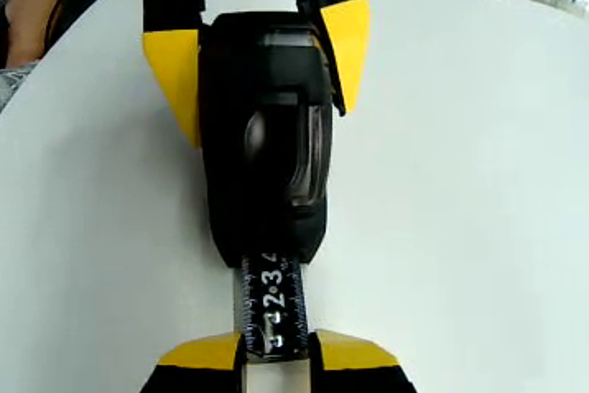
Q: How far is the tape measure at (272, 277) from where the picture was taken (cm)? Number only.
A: 12.6
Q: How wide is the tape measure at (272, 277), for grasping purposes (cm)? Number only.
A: 2.2
